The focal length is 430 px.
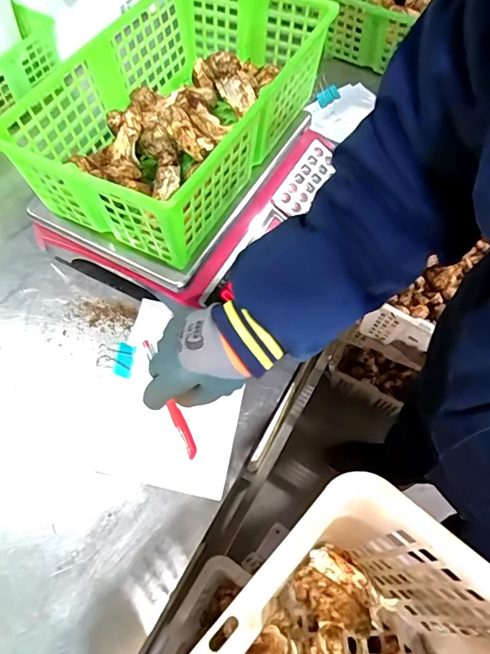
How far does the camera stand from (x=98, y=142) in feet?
1.636

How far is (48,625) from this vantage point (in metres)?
0.381

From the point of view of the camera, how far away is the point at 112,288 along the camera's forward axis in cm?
55.7

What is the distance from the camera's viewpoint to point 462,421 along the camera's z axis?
384mm

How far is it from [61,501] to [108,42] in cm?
48.2

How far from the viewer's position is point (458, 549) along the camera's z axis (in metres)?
0.240

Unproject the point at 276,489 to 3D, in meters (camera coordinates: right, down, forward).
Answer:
(0.078, 0.422, 1.125)

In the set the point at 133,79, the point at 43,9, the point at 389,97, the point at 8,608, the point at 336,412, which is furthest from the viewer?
the point at 336,412

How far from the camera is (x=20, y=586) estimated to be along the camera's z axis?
0.390 m

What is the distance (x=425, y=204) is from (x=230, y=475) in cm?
31.2

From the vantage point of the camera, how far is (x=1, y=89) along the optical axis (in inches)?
25.05

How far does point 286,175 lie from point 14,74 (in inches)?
18.50

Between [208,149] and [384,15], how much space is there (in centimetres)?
41.2

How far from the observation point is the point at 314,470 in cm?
115.0

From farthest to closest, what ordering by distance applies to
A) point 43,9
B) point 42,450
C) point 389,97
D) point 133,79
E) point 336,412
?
point 336,412
point 43,9
point 133,79
point 42,450
point 389,97

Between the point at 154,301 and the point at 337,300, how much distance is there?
0.264m

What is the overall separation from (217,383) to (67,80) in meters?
0.354

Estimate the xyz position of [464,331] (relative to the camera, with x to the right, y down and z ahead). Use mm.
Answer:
(204, 5, 415)

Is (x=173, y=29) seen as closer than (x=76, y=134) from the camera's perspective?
No

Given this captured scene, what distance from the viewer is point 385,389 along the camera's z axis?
1.196 metres

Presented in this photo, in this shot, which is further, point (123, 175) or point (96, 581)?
point (123, 175)

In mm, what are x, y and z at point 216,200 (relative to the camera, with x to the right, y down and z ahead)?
(-29, -125, 426)

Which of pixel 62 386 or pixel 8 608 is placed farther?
pixel 62 386
